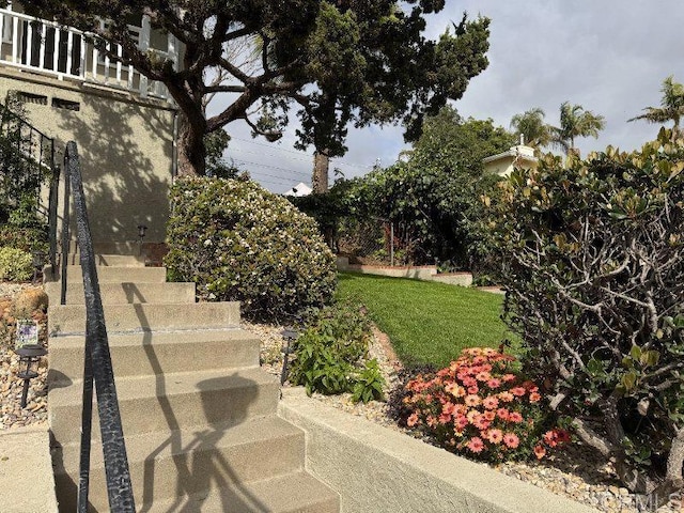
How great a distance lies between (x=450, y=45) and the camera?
27.1ft

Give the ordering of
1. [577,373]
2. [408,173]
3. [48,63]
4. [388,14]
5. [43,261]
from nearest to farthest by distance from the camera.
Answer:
[577,373], [43,261], [388,14], [48,63], [408,173]

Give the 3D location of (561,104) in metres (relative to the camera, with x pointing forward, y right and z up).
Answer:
(34.41, 14.68, 10.18)

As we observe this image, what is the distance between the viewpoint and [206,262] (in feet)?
14.4

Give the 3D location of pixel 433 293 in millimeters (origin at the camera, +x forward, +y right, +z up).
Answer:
(7742, 1375, -555)

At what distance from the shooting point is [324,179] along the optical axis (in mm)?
15141

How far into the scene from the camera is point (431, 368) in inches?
142

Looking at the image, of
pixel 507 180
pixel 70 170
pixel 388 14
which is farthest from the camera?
pixel 388 14

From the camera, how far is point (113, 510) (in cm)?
115

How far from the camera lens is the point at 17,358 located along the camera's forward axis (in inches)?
122

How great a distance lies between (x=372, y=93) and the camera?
7312mm

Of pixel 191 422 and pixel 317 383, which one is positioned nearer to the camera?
pixel 191 422

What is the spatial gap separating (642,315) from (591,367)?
31 cm

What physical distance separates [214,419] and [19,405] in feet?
3.27

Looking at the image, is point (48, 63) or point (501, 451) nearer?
point (501, 451)

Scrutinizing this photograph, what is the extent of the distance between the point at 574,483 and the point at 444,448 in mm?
626

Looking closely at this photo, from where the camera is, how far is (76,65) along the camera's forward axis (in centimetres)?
905

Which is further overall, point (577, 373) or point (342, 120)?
point (342, 120)

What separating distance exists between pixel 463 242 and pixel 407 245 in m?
1.26

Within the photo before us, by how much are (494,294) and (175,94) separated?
6333 millimetres

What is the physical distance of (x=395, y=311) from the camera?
5449 mm

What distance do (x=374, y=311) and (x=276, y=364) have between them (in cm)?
171

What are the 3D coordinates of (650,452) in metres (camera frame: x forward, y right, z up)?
(2.05, 1.23, -0.78)
